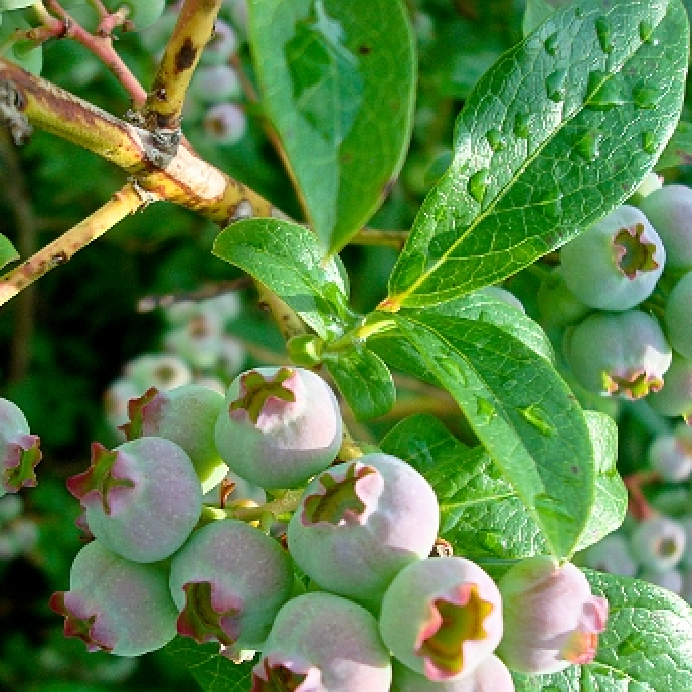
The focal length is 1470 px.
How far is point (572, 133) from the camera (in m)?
0.15
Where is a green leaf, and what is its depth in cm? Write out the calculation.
Location: (515, 417)
Endpoints: (441, 314), (588, 520)
Size in the image = √((588 - 441)² + (520 - 314)²) = 253 px
Actual size ≈ 2.2 cm
Distance = focal length × actual size / size in the image = 1470 × 2.2 / 253 = 12.8 cm
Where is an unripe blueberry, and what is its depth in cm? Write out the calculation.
Location: (363, 526)
Endpoints: (304, 572), (423, 477)
Size in the image = √((423 - 304)² + (572 - 477)²) = 152 px
Actual size ≈ 1.3 cm
Distance = focal length × actual size / size in the image = 1470 × 1.3 / 152 = 12.6 cm
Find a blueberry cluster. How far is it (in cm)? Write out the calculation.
Location: (312, 570)
Endpoints: (87, 469), (582, 662)
Size in the image = √((582 - 87)² + (662 - 469)²) = 531 px
Actual size ≈ 4.5 cm
Distance = focal length × actual size / size in the image = 1470 × 4.5 / 531 = 12.5 cm
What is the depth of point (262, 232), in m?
0.14
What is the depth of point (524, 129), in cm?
14.6
